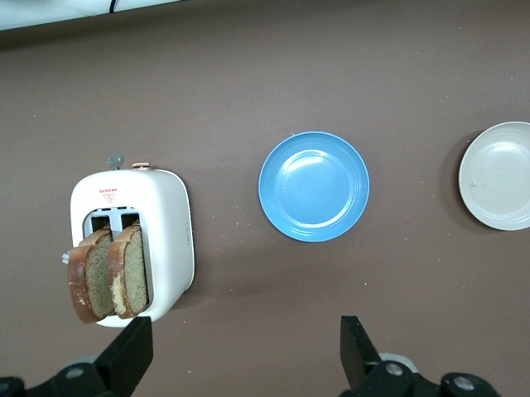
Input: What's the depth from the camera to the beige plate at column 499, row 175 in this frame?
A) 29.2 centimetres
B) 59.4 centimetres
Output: B
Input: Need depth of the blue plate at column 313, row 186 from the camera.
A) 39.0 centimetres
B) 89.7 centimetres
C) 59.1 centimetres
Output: C
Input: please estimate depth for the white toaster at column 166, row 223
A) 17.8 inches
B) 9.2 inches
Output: A
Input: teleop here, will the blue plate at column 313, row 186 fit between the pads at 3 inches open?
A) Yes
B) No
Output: B
